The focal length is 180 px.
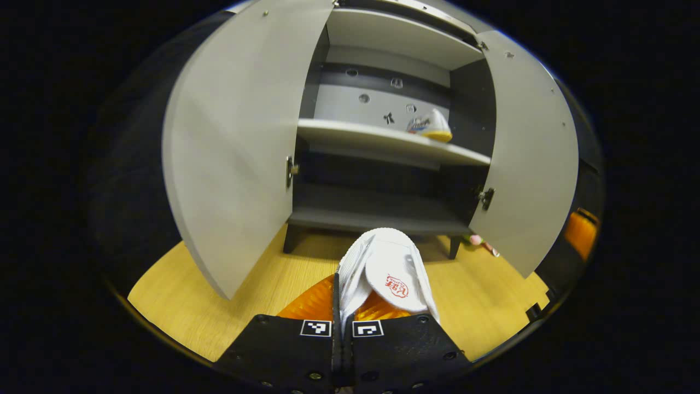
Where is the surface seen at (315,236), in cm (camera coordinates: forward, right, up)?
(50.1, -10.0, -13.0)

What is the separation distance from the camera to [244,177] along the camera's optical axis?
16.9 centimetres

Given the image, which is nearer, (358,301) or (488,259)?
(358,301)

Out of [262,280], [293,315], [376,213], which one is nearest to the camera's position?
[293,315]

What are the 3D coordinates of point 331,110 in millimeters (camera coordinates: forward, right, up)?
(504, -58, 321)

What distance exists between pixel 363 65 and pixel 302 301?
67.6 cm

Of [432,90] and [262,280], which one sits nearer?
[262,280]

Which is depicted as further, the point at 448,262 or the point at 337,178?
the point at 337,178

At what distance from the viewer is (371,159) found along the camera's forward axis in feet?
1.827

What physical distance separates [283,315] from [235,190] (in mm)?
145

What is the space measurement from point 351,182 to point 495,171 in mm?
446

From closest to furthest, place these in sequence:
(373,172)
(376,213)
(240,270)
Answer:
1. (240,270)
2. (376,213)
3. (373,172)

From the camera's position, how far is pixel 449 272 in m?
0.364

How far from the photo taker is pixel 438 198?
1.822ft

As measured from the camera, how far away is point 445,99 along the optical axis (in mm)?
476

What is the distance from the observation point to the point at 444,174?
0.531 meters

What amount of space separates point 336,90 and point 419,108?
0.293 meters

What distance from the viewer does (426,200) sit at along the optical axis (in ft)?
1.796

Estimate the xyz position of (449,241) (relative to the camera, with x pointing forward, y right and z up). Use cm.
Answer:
(50.6, 34.0, -16.9)

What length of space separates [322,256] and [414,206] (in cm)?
29.9

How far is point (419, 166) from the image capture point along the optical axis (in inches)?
22.35

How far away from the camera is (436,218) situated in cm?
41.9

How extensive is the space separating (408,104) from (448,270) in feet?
1.958
